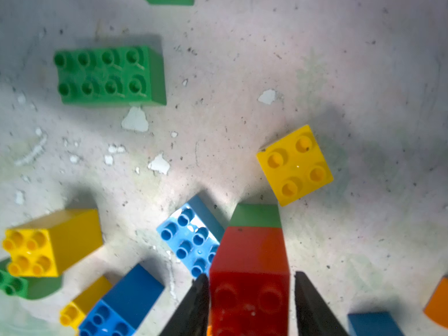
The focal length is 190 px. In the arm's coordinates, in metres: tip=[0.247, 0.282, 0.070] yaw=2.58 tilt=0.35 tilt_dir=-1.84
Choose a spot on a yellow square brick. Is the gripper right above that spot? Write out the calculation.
Yellow square brick: at (294, 164)
Where the gripper would land: (248, 281)
Gap right in the picture ≈ 0.022 m
Gap up in the picture ≈ 0.051 m
Picture right, in the arm's axes = (cos(yaw), sin(yaw)) = (cos(2.58), sin(2.58)) = (-0.846, 0.533)
Picture up, in the arm's axes = (-sin(yaw), cos(yaw)) = (-0.533, -0.846)
Move = gap right × picture right + gap up × picture up = 0.022 × (-0.846, 0.533) + 0.051 × (-0.533, -0.846) = (-0.046, -0.031) m
New position = tip + move = (0.247, 0.282) + (-0.046, -0.031) = (0.201, 0.251) m
Length of the move = √((-0.046)² + (-0.031)²) = 0.055 m
Lined up (within 0.02 m)? 0.055 ≥ 0.02, so no
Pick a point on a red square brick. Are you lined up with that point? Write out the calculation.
Red square brick: at (249, 248)
Where the gripper would land: (248, 281)
Gap right in the picture ≈ 0.000 m
Gap up in the picture ≈ 0.017 m
Picture right, in the arm's axes = (cos(yaw), sin(yaw)) = (cos(2.58), sin(2.58)) = (-0.846, 0.533)
Picture up, in the arm's axes = (-sin(yaw), cos(yaw)) = (-0.533, -0.846)
Move = gap right × picture right + gap up × picture up = 0.000 × (-0.846, 0.533) + 0.017 × (-0.533, -0.846) = (-0.009, -0.014) m
New position = tip + move = (0.247, 0.282) + (-0.009, -0.014) = (0.238, 0.268) m
Length of the move = √((-0.009)² + (-0.014)²) = 0.017 m
Lined up (within 0.02 m)? 0.017 < 0.02, so yes
